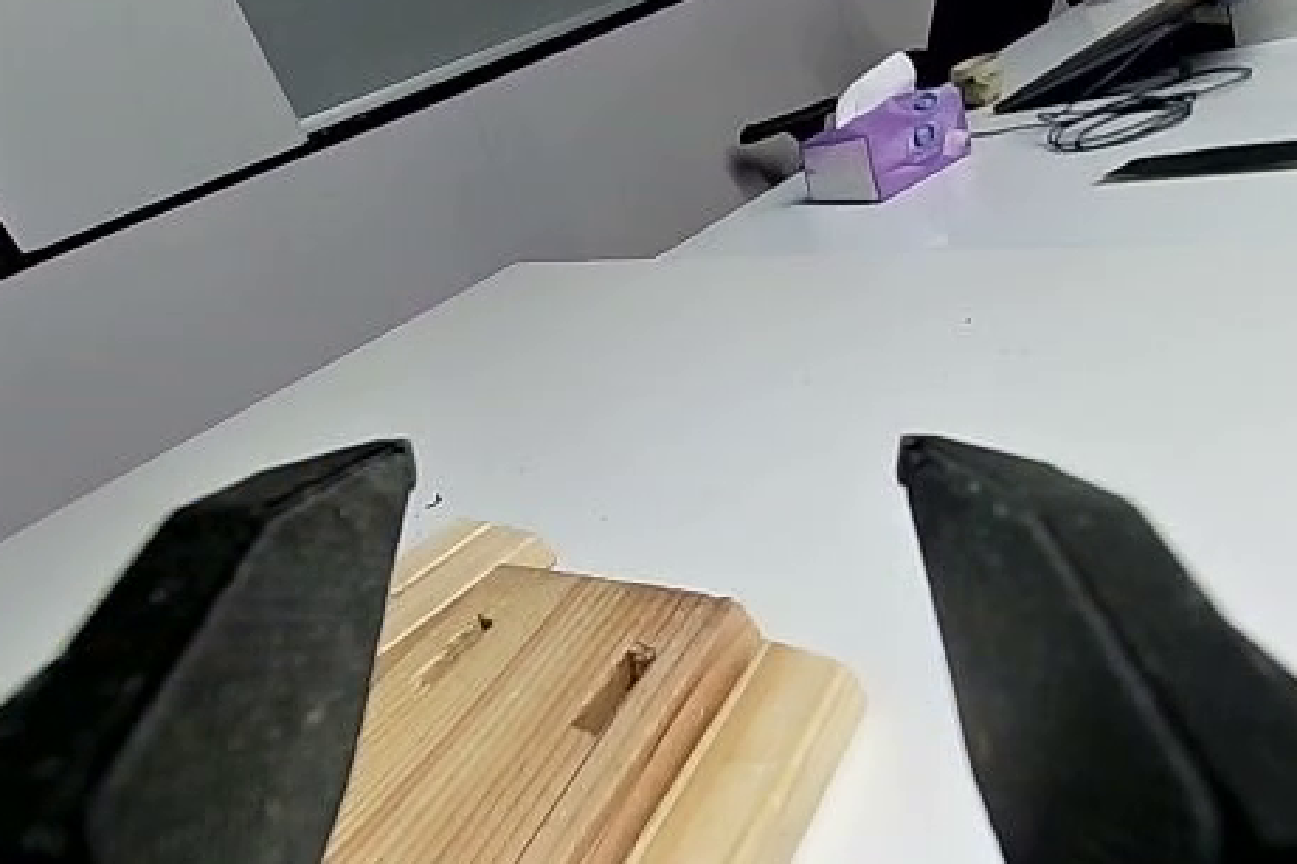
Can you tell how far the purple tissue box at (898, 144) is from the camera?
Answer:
From the viewpoint of this photo, the purple tissue box at (898, 144) is 71.7 centimetres away.
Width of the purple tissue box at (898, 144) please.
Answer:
In reality, the purple tissue box at (898, 144) is 6.8 centimetres wide.
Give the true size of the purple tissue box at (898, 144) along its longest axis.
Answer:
In real life, the purple tissue box at (898, 144) is about 14.6 centimetres long.
